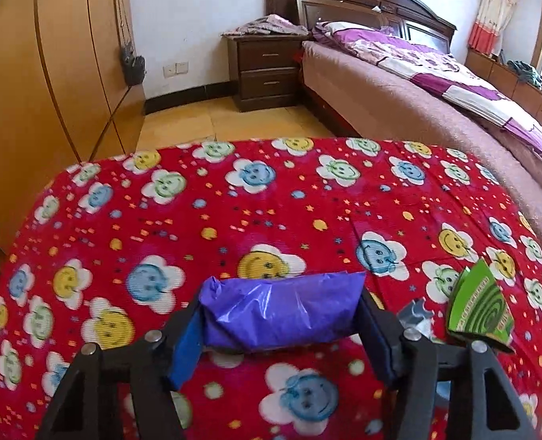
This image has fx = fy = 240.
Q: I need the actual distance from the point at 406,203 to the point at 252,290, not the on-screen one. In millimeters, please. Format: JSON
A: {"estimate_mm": 147}
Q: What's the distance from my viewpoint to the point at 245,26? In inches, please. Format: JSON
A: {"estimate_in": 47.0}
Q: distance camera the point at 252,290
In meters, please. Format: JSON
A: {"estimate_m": 0.097}
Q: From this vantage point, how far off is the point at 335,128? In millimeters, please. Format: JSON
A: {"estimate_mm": 1213}
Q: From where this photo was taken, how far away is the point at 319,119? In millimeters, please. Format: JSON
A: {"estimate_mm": 1359}
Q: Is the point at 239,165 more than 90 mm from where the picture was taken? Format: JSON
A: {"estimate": true}
